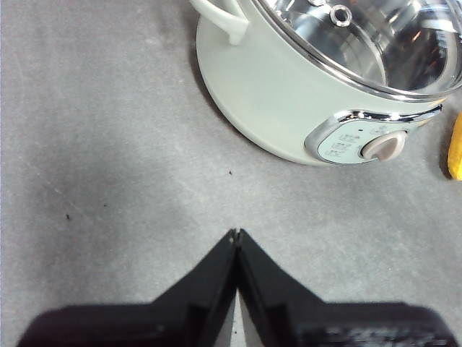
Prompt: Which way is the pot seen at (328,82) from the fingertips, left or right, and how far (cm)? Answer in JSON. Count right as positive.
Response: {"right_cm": 6.4}

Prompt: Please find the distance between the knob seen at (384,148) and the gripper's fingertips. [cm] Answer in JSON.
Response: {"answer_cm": 20.4}

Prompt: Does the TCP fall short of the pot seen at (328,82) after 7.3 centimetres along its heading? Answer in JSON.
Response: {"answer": true}

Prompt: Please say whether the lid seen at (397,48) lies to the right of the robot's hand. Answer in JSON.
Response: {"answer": true}

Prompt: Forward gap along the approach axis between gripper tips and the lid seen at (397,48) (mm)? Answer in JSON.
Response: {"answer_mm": 294}

